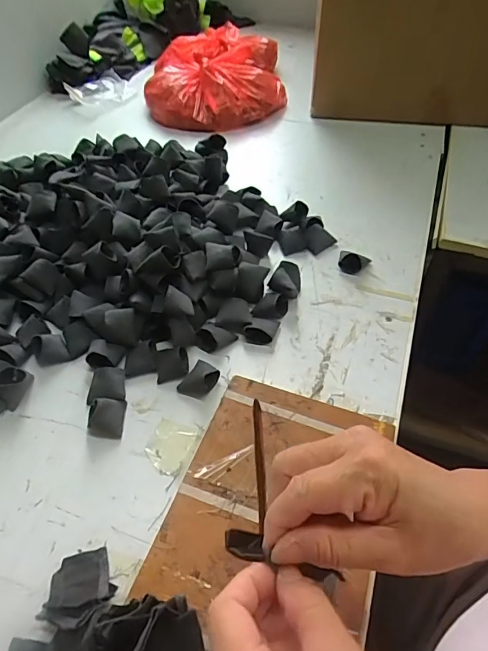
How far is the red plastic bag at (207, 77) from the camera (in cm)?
92.6
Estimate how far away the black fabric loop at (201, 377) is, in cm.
49.5
